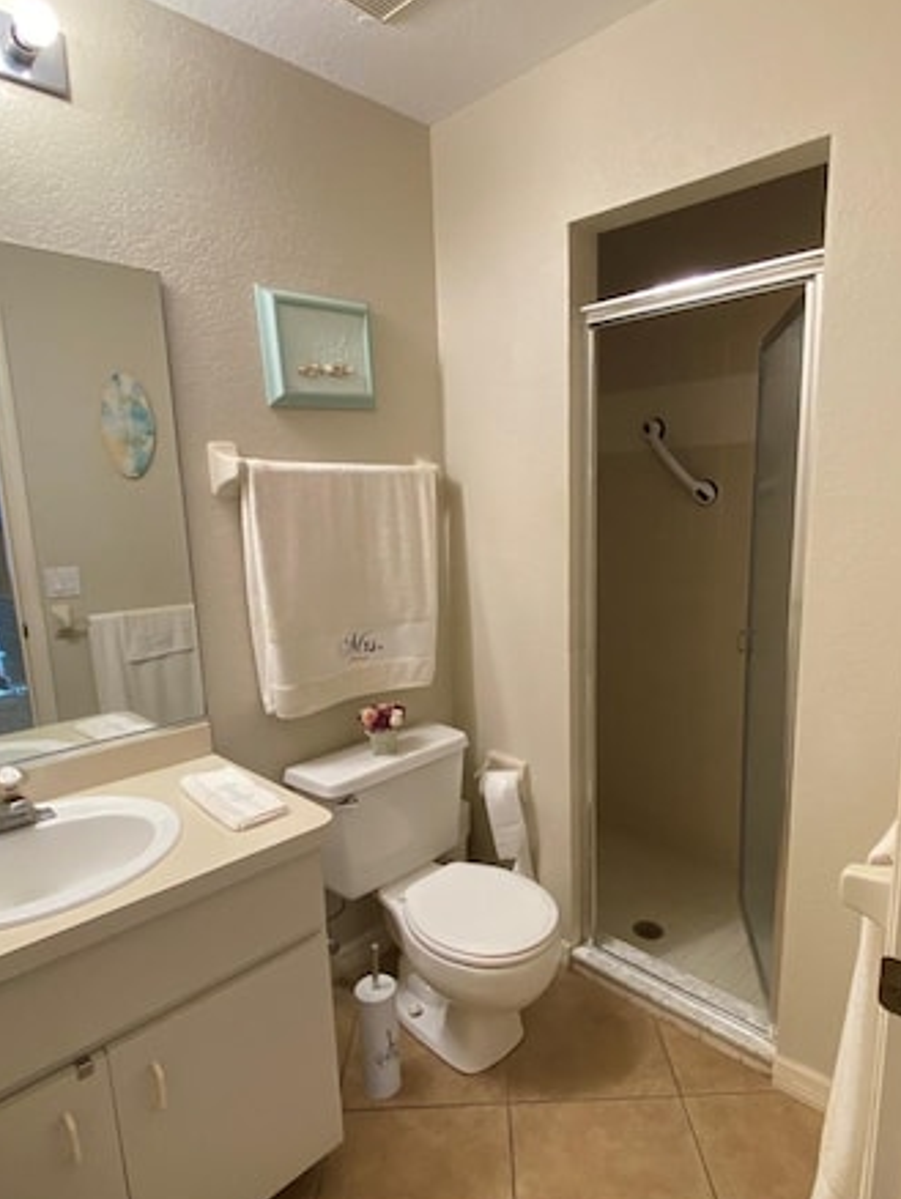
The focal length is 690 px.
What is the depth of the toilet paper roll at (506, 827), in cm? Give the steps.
Opposite edges: (499, 768), (512, 871)
Actual size ~ 30.3 cm
Apparent size = sqrt((512 - 499)**2 + (871 - 768)**2) = 104 px
Distance = focal length * actual size / apparent size = 690 * 30.3 / 104 = 201.0 cm
